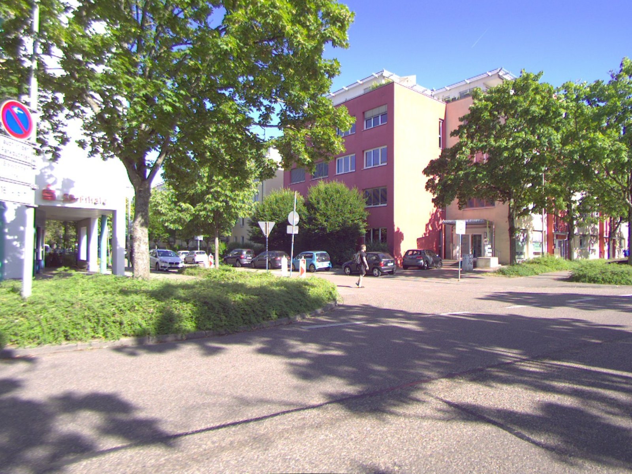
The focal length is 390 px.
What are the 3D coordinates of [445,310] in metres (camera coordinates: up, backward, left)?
(-1.70, -9.35, -3.11)

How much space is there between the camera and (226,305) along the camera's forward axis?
7.37 meters

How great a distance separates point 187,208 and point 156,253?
7946mm

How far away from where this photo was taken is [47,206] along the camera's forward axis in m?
18.9

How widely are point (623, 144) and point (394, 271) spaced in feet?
41.6

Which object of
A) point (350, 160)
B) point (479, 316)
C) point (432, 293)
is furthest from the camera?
point (350, 160)

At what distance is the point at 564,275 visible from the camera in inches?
786

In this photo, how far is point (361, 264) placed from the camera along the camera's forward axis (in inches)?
644

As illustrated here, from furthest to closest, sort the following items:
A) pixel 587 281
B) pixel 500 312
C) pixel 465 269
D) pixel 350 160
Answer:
pixel 350 160, pixel 465 269, pixel 587 281, pixel 500 312

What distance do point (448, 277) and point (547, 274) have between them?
516 centimetres

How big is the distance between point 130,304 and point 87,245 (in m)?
20.2

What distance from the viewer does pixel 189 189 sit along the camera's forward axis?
21.9 metres

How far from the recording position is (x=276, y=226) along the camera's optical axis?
3626 centimetres

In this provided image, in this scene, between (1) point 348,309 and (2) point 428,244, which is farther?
(2) point 428,244

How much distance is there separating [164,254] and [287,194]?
14.2 meters

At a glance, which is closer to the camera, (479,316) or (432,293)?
(479,316)

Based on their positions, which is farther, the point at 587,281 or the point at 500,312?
the point at 587,281

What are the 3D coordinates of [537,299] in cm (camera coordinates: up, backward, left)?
(-178, -1158, -658)

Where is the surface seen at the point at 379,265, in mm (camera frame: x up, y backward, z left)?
(-1635, -23543, -3823)

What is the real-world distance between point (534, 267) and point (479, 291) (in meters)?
12.0

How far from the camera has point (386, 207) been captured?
3294 centimetres

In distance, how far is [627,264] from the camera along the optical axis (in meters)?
18.3

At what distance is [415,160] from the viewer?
3468 centimetres
